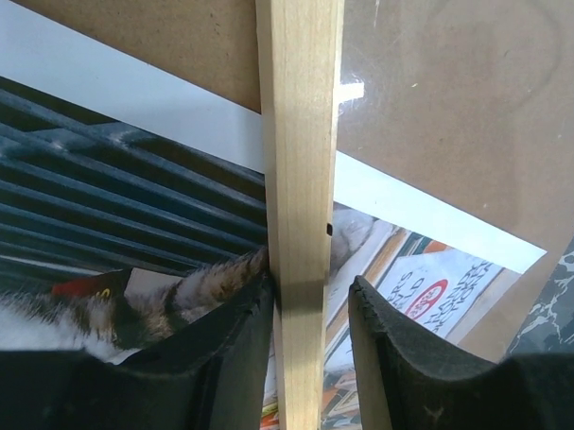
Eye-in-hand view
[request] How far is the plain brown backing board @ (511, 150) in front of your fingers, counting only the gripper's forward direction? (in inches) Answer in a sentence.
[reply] Depth-wise, along the approach, the plain brown backing board @ (511, 150) lies in front of the fingers by 1.5 in.
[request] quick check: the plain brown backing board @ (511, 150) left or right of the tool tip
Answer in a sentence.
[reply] Horizontally, the plain brown backing board @ (511, 150) is offset from the gripper to the right.
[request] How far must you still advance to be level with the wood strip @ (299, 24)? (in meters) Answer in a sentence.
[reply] In the pointing direction, the distance still to close between the jaws and the wood strip @ (299, 24) is 0.016 m.
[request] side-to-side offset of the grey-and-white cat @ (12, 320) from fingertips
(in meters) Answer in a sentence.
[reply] The side-to-side move that centers the gripper on the grey-and-white cat @ (12, 320) is 0.090 m left.
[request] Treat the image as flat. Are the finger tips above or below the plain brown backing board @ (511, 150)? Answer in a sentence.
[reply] In the image, the finger tips are below the plain brown backing board @ (511, 150).
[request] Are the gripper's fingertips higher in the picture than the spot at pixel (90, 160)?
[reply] No.
